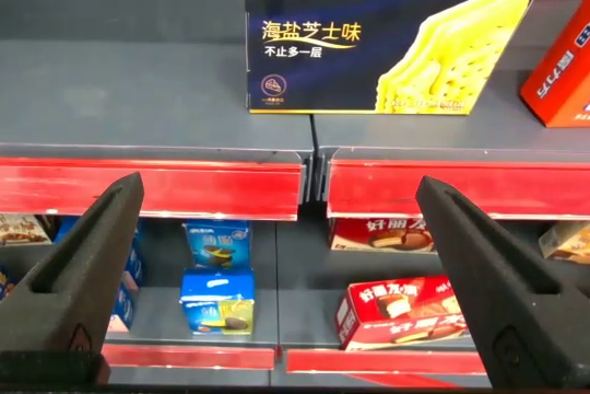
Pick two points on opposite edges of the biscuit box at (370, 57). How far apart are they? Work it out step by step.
True span ≈ 15.2 cm
Edge pixels: (246, 57), (499, 57)
Apparent span = 499 - 246 = 253 px
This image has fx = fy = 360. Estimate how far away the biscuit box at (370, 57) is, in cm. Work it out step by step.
Depth = focal length · true span / apparent span = 360 · 15.2 / 253 = 21.6 cm
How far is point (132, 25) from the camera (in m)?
0.329
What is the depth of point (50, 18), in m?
0.339
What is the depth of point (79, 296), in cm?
7.6
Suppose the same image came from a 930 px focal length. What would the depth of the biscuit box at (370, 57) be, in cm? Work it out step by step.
Depth = focal length · true span / apparent span = 930 · 15.2 / 253 = 55.9 cm
